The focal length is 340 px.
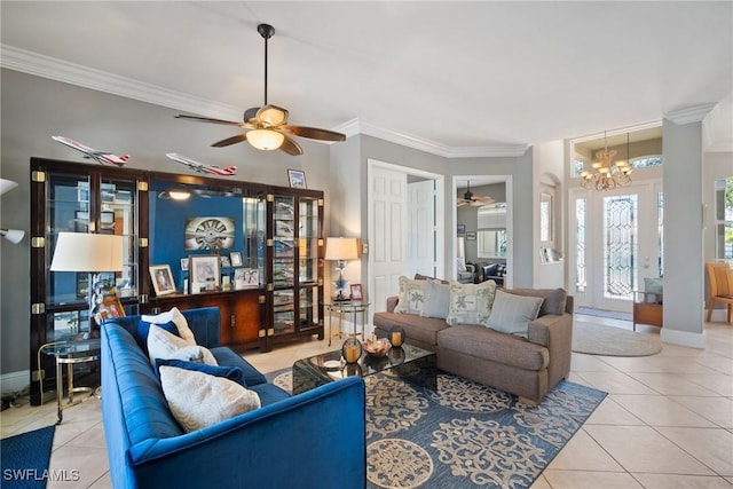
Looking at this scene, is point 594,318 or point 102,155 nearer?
point 102,155

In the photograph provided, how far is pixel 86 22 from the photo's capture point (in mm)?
2496

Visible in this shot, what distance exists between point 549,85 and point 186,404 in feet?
13.3

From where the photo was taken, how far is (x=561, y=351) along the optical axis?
297 cm

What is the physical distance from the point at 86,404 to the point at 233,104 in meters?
3.23

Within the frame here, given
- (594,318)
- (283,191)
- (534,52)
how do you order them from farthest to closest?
(594,318) → (283,191) → (534,52)

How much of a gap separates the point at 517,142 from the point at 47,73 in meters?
5.76

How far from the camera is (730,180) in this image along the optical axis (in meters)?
5.67

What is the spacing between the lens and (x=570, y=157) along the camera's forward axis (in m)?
6.92

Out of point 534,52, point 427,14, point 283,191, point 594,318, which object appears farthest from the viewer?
point 594,318

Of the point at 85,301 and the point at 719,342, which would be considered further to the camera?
the point at 719,342

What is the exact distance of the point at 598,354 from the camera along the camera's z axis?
388cm

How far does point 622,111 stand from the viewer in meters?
4.18

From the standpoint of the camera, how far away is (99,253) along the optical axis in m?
2.48

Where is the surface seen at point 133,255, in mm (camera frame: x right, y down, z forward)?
(-2203, 108, 3195)

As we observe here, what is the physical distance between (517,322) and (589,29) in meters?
2.39

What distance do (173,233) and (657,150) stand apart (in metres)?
7.97

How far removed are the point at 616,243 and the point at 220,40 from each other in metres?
7.12

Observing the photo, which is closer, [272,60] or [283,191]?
[272,60]

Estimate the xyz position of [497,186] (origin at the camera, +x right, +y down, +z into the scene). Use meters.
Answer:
(3.25, -1.45, 8.39)

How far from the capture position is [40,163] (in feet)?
8.77

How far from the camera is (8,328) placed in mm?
2840

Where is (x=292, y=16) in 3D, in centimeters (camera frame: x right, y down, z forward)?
(-52, -162, 240)
